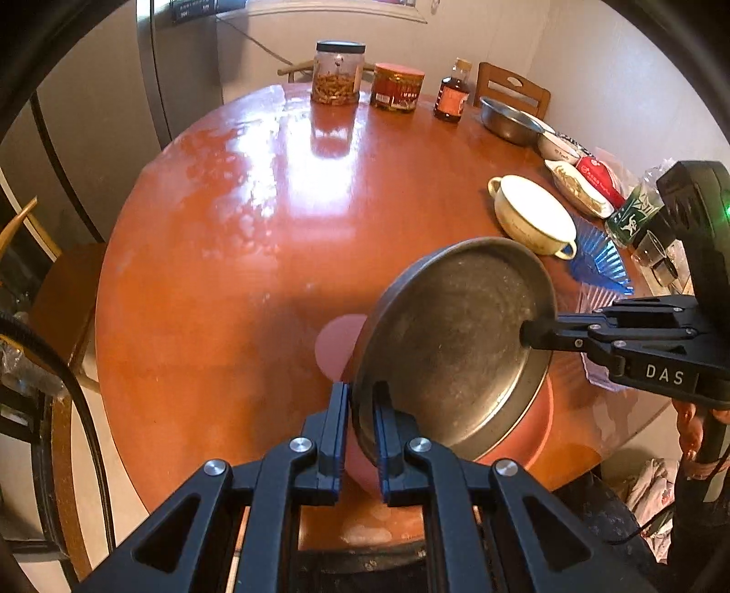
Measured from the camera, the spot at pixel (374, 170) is 31.6cm away.
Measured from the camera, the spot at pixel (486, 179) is 35.6cm away.
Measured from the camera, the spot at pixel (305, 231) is 25.1cm away.
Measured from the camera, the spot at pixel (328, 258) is 23.9cm away.
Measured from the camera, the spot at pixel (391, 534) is 14.4cm away.
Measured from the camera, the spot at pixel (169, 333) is 18.6cm away.
